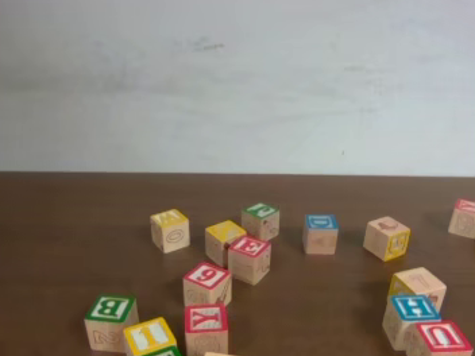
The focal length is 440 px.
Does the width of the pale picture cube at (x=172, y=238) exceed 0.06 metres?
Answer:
no
